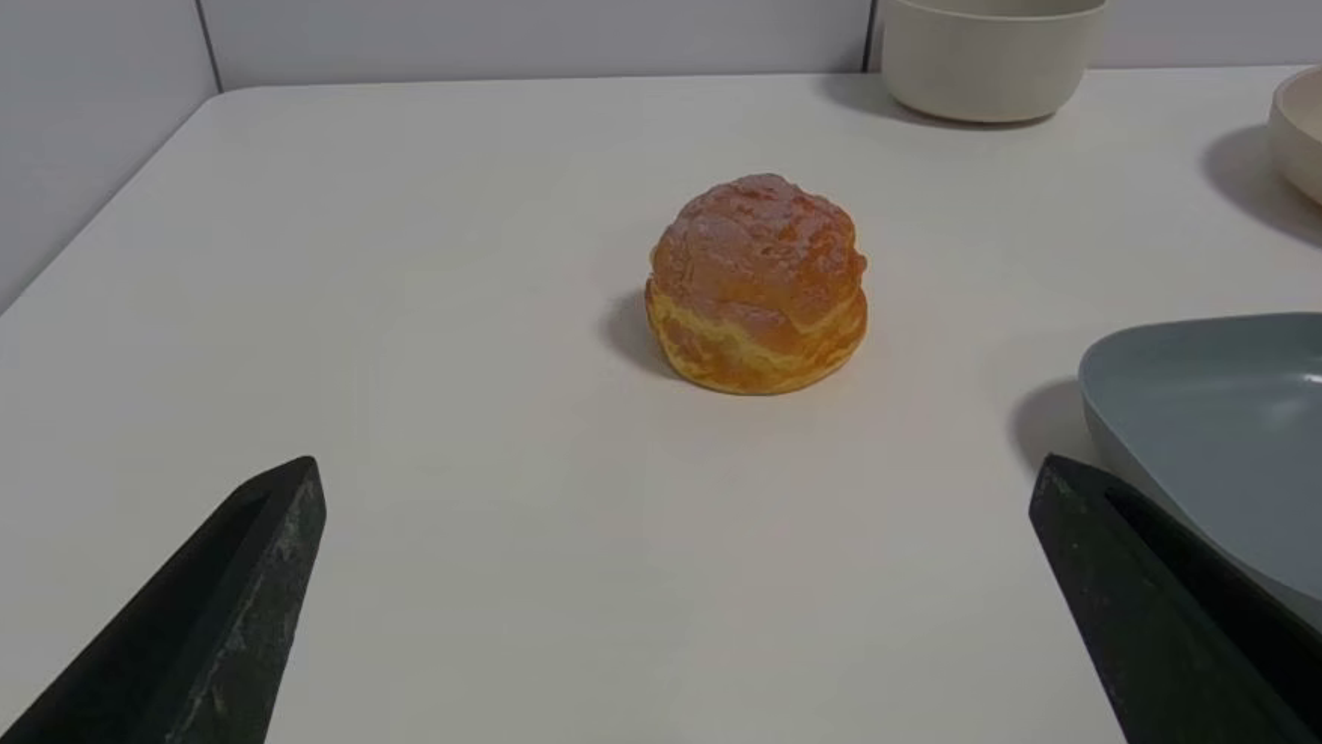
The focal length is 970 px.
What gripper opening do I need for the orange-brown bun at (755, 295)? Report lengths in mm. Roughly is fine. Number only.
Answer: 70
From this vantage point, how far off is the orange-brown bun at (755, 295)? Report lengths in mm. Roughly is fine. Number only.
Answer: 306
